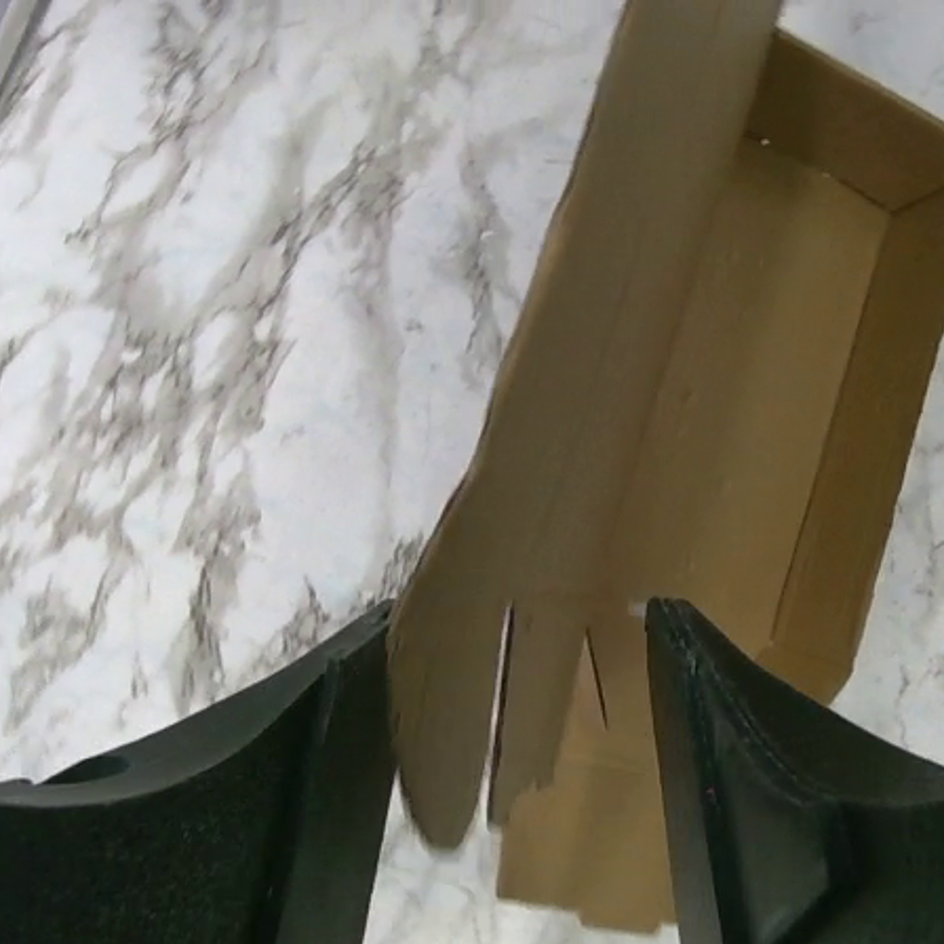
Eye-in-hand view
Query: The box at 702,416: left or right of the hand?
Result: right
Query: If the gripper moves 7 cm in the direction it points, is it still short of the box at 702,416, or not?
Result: yes
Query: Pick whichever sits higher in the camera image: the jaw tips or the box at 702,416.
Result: the box at 702,416
